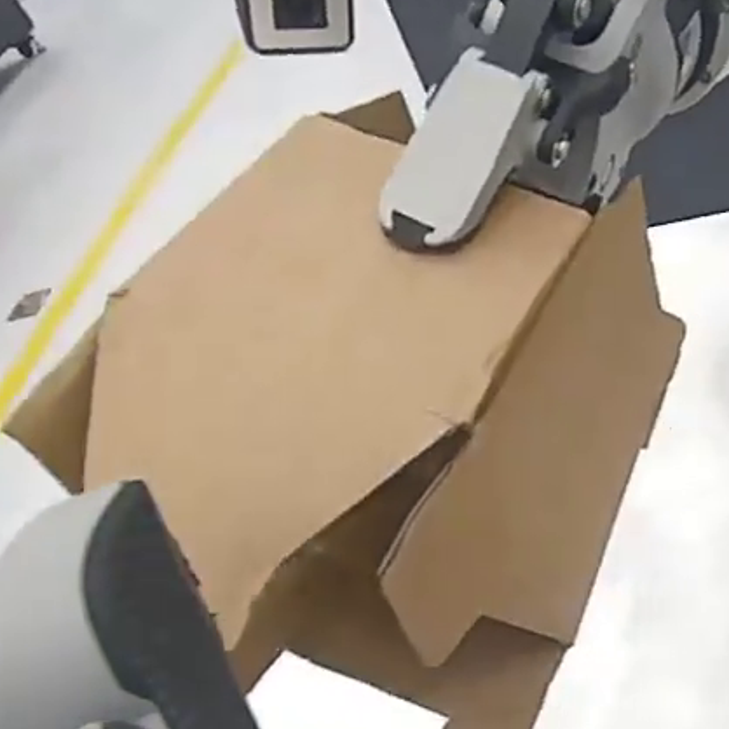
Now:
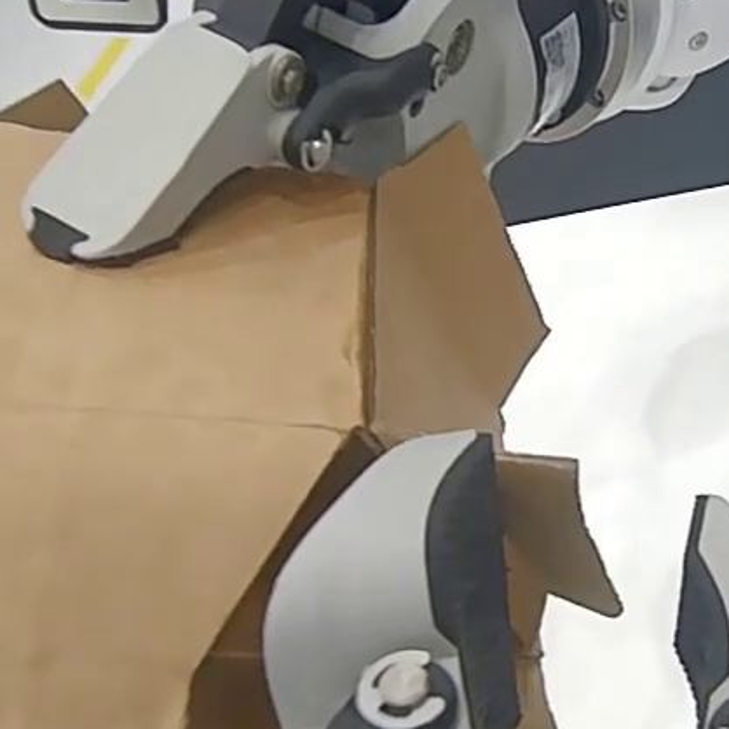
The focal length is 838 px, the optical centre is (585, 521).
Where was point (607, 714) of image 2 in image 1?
[693, 691]
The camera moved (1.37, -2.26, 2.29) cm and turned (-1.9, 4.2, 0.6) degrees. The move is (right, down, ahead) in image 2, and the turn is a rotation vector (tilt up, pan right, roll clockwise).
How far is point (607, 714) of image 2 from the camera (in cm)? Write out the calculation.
In image 1: (693, 691)
Lens distortion: small
Corrected for the turn = (693, 691) rotated by (1.9, -4.2, -0.6) degrees = (632, 660)
Shift in y = 660 - 714 = -54 px
Pixels from centre = 660 - 521 = 139 px
Depth = (focal length × move down - pixels from centre × move ahead) / shift = (838 × (-2.26) - 139 × 2.29) / (-54) = (-1893.88 - 318.31) / (-54) = -2212.19 / (-54) = 41.0 cm
